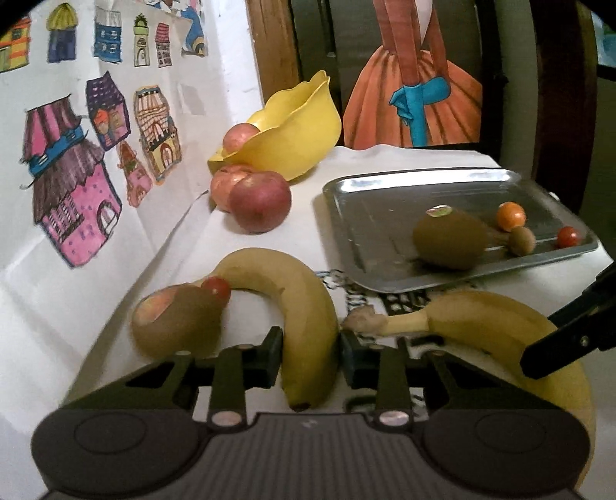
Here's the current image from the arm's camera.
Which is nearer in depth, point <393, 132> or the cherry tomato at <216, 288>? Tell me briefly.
Going with the cherry tomato at <216, 288>.
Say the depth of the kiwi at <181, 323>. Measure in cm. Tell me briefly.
Estimated at 14.8 cm.
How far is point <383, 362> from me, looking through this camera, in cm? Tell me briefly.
Somewhere near 9.3 cm.
